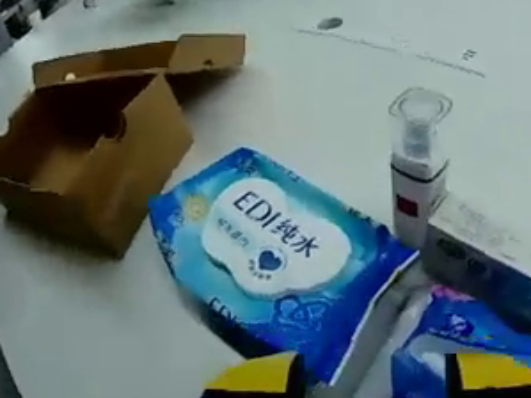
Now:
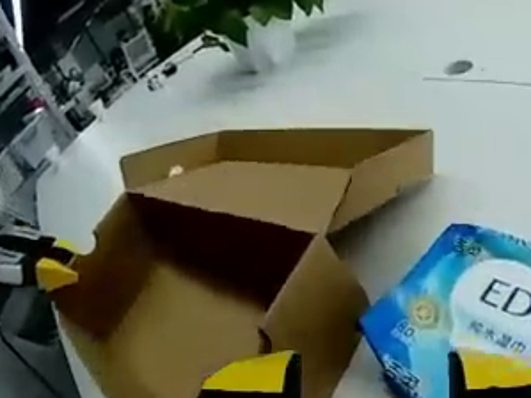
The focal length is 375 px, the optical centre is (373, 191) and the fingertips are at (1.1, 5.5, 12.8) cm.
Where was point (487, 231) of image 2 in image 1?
[261, 156]
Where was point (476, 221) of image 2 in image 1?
[258, 146]
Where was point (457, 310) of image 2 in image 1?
[215, 208]
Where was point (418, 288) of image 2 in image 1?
[195, 189]
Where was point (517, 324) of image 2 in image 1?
[251, 225]
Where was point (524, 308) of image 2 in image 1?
[261, 215]
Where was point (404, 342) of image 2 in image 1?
[173, 224]
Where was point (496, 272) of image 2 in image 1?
[253, 187]
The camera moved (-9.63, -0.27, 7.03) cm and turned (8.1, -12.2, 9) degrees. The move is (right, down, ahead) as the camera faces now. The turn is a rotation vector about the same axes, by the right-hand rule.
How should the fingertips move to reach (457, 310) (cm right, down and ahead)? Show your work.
Same point in image 1: (215, 208)
Lens distortion: too large to triangulate
Estimated depth ≈ 19.3 cm
Right of the camera ≈ 4.6 cm
Down from the camera ≈ 6.5 cm
From the fingertips = (right, down, depth) - fingertips = (4.6, 6.5, 19.3) - (1.1, 5.5, 12.8) = (3.5, 1.0, 6.5) cm
Between the fingers? no
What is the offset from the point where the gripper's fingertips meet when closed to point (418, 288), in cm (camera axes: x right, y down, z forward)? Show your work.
Same point in image 1: (195, 189)
Lens distortion: too large to triangulate
Estimated depth ≈ 20.8 cm
Right of the camera ≈ 2.6 cm
Down from the camera ≈ 5.6 cm
From the fingertips = (right, down, depth) - fingertips = (2.6, 5.6, 20.8) - (1.1, 5.5, 12.8) = (1.5, 0.1, 8.0) cm
Between the fingers? no
